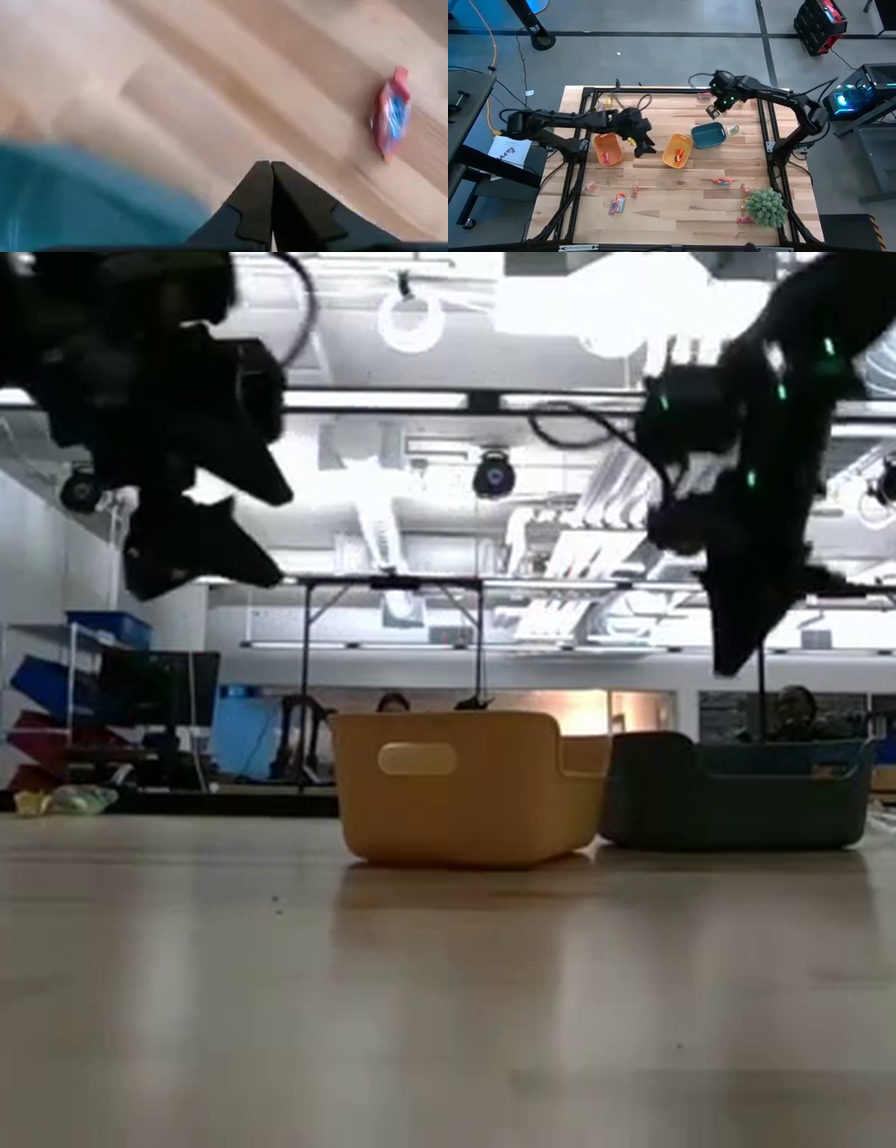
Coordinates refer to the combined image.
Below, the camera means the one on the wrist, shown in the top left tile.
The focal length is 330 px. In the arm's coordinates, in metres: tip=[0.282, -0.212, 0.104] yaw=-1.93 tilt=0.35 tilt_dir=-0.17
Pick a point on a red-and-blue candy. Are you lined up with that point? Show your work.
Red-and-blue candy: at (391, 112)
Where the gripper would land: (270, 143)
Gap right in the picture ≈ 0.075 m
Gap up in the picture ≈ 0.021 m
Picture right, in the arm's axes = (cos(yaw), sin(yaw)) = (cos(-1.93), sin(-1.93)) = (-0.352, -0.936)
Picture up, in the arm's axes = (-sin(yaw), cos(yaw)) = (0.936, -0.352)
Move = gap right × picture right + gap up × picture up = 0.075 × (-0.352, -0.936) + 0.021 × (0.936, -0.352) = (-0.007, -0.078) m
Target = tip + move = (0.282, -0.212) + (-0.007, -0.078) = (0.275, -0.290) m
Length of the move = √((-0.007)² + (-0.078)²) = 0.078 m
Lined up (within 0.02 m)? 0.078 ≥ 0.02, so no
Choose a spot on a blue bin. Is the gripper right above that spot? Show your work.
Blue bin: at (42, 200)
Where the gripper would land: (270, 143)
Gap right in the picture ≈ -0.152 m
Gap up in the picture ≈ -0.040 m
Picture right, in the arm's axes = (cos(yaw), sin(yaw)) = (cos(-1.93), sin(-1.93)) = (-0.352, -0.936)
Picture up, in the arm's axes = (-sin(yaw), cos(yaw)) = (0.936, -0.352)
Move = gap right × picture right + gap up × picture up = -0.152 × (-0.352, -0.936) + (-0.040) × (0.936, -0.352) = (0.016, 0.156) m
Target = tip + move = (0.282, -0.212) + (0.016, 0.156) = (0.298, -0.056) m
Length of the move = √(0.016² + 0.156²) = 0.157 m
Lined up (within 0.02 m)? 0.157 ≥ 0.02, so no
